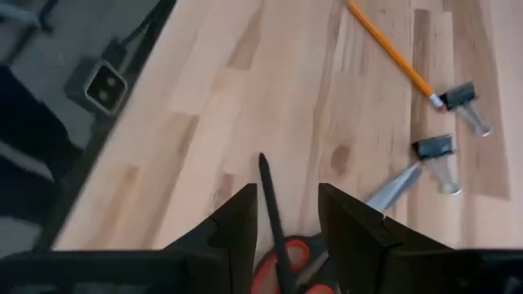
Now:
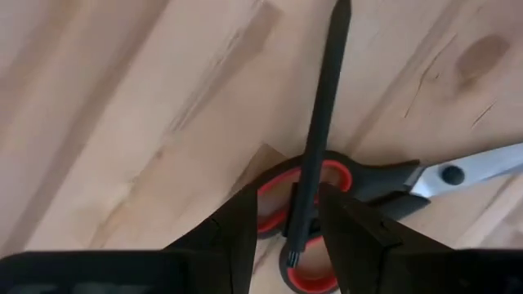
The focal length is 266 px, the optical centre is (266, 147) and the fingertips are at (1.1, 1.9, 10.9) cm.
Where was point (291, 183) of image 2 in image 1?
[274, 264]
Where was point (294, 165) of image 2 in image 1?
[272, 253]
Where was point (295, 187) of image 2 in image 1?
[276, 264]
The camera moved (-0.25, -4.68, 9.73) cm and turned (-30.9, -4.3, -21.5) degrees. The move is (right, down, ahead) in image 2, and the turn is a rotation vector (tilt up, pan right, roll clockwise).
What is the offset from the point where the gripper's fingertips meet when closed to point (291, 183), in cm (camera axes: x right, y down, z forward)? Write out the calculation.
In image 1: (274, 264)
Lens distortion: small
Without the rotation = (274, 264) rotated by (30.9, 4.3, 21.5) degrees = (278, 116)
Shift in y = 116 - 183 = -67 px
Pixels from centre = 116 - 147 = -31 px
Depth = (focal length * move down - pixels from centre * move ahead) / shift = (266 * (-4.68) - (-31) * 9.73) / (-67) = (-1244.88 - (-301.63)) / (-67) = -943.25 / (-67) = 14.1 cm
Right of the camera = (x - centre x) * depth / focal length = (291 - 266) * 14.1 / 266 = 1.3 cm
Down from the camera = (y - centre y) * depth / focal length = (183 - 147) * 14.1 / 266 = 1.9 cm
From the fingertips = (right, down, depth) - fingertips = (1.3, 1.9, 14.1) - (1.1, 1.9, 10.9) = (0.2, 0.0, 3.2) cm
Between the fingers? no
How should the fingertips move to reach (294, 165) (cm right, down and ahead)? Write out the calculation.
In image 1: (272, 253)
Lens distortion: small
Without the rotation = (272, 253) rotated by (30.9, 4.3, 21.5) degrees = (280, 106)
Shift in y = 106 - 165 = -59 px
Pixels from centre = 106 - 147 = -41 px
Depth = (focal length * move down - pixels from centre * move ahead) / shift = (266 * (-4.68) - (-41) * 9.73) / (-59) = (-1244.88 - (-398.93)) / (-59) = -845.95 / (-59) = 14.3 cm
Right of the camera = (x - centre x) * depth / focal length = (294 - 266) * 14.3 / 266 = 1.5 cm
Down from the camera = (y - centre y) * depth / focal length = (165 - 147) * 14.3 / 266 = 1.0 cm
From the fingertips = (right, down, depth) - fingertips = (1.5, 1.0, 14.3) - (1.1, 1.9, 10.9) = (0.4, -0.9, 3.4) cm
Between the fingers? no
